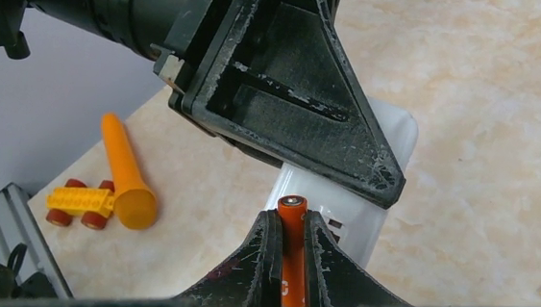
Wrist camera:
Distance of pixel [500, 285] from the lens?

33.3 cm

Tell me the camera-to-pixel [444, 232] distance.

37.9 cm

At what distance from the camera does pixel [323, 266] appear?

9.4 cm

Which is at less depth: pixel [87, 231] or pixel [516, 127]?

pixel [516, 127]

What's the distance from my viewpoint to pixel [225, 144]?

55.8 cm

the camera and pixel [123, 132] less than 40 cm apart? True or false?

false

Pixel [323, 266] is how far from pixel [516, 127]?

40.9 cm

